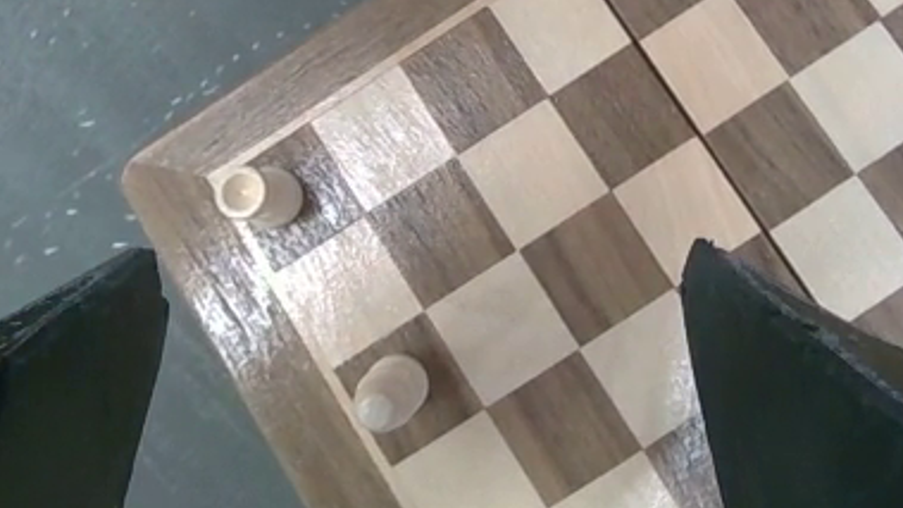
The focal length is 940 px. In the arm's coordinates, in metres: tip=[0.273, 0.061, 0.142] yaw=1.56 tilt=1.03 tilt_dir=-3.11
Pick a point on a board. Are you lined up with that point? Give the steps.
Board: at (808, 48)
Going straight down, the gripper lands at: (455, 282)
Offset right in the image ~ 0.095 m
Offset up in the image ~ 0.062 m
Image right, in the arm's axes = (cos(yaw), sin(yaw)) = (cos(1.56), sin(1.56)) = (0.011, 1.000)
Image up, in the arm's axes = (-sin(yaw), cos(yaw)) = (-1.000, 0.011)
Move = offset right * image right + offset up * image up = 0.095 * (0.011, 1.000) + 0.062 * (-1.000, 0.011) = (-0.061, 0.096) m
Goal = tip + move = (0.273, 0.061) + (-0.061, 0.096) = (0.212, 0.157) m
Distance to move = sqrt((-0.061)**2 + 0.096**2) = 0.114 m
Lined up (within 0.02 m)? 0.114 >= 0.02, so no
